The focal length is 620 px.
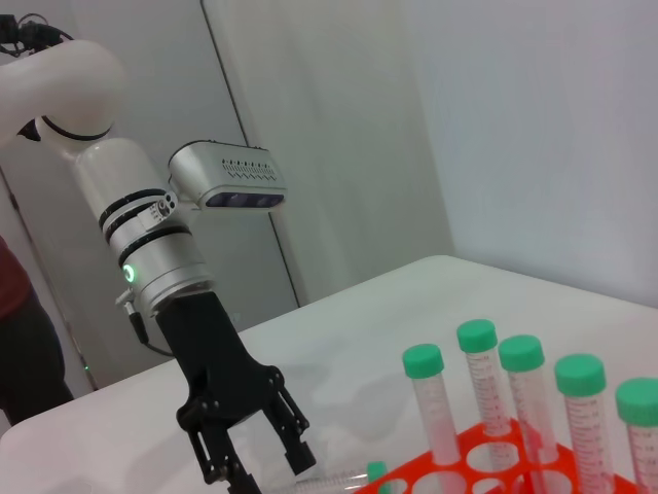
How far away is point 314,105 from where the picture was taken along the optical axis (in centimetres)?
146.3

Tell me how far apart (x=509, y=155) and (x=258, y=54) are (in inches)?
43.45

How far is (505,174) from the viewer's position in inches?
28.58

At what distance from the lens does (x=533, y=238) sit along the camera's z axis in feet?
2.371

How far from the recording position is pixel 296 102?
1.542 metres

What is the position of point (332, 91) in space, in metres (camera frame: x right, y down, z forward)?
(-0.007, -0.341, 1.349)

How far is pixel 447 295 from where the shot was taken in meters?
0.762

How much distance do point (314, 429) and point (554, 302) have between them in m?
0.301

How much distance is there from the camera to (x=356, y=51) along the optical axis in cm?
119.9

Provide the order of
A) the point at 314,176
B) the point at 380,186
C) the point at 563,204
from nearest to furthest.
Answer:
the point at 563,204 → the point at 380,186 → the point at 314,176

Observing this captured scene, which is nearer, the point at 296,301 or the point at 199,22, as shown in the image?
the point at 199,22

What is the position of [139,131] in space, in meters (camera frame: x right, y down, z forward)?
(-0.603, -0.361, 1.924)

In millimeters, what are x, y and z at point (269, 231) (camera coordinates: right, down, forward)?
(-227, -61, 2139)

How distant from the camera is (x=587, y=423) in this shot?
25.7 centimetres

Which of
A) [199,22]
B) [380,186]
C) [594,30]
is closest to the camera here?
[594,30]

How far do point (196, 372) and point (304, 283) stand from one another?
160.8cm

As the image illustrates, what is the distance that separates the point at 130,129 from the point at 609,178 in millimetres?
1619

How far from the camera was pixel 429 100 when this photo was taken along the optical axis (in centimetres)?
81.2

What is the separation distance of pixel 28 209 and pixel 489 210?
165.0cm

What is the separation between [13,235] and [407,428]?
1.827 meters

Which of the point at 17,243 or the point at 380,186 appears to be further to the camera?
the point at 17,243

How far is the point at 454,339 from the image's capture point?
64.3 centimetres

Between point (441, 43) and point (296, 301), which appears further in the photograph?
point (296, 301)
